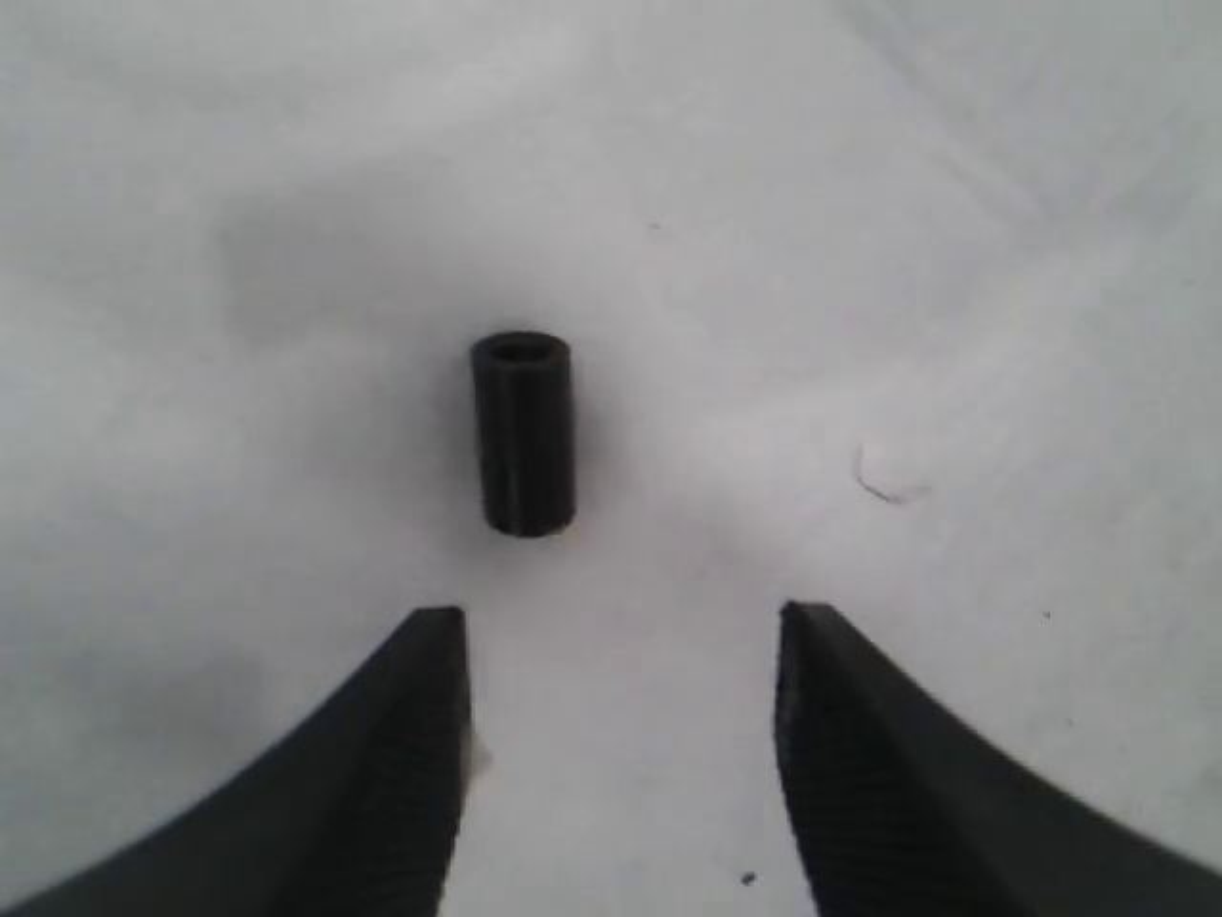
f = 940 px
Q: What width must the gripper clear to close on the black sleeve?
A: A gripper closing on the black sleeve needs an opening of about 18mm.
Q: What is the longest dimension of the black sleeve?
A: End to end, the black sleeve spans about 40mm.
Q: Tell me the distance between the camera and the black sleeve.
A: From the viewpoint of this photo, the black sleeve is 171mm away.
